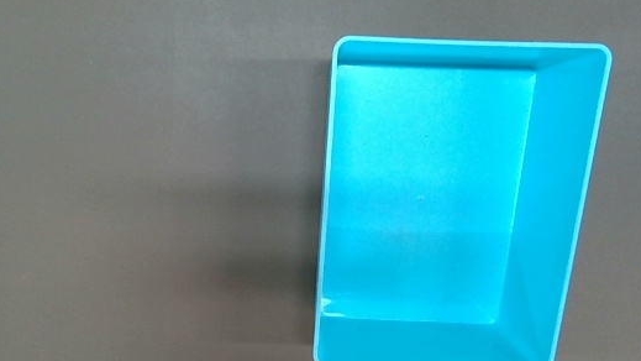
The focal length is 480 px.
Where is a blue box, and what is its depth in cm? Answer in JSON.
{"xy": [462, 141], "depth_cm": 53.3}
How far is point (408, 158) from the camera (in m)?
0.54
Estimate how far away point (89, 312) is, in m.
0.59
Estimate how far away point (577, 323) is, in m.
0.57
